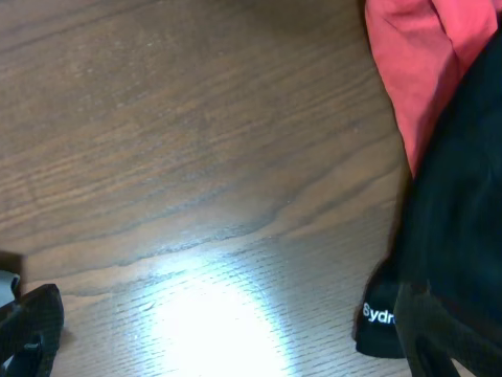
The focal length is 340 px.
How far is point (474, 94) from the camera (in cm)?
21.4
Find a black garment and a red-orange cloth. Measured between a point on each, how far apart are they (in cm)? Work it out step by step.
Black garment: pixel (470, 252), depth ≈ 23.4 cm
Red-orange cloth: pixel (430, 35), depth ≈ 22.2 cm
Offset in the image plane ≈ 15.0 cm
Depth offset = 23.4 − 22.2 = 1.2 cm
Distance = √(offset in the image plane² + depth offset²) = √(15.0² + 1.2²) = 15.0 cm
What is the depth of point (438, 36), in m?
0.223
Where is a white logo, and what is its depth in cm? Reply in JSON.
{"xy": [383, 315], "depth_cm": 25.0}
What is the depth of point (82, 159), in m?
0.252
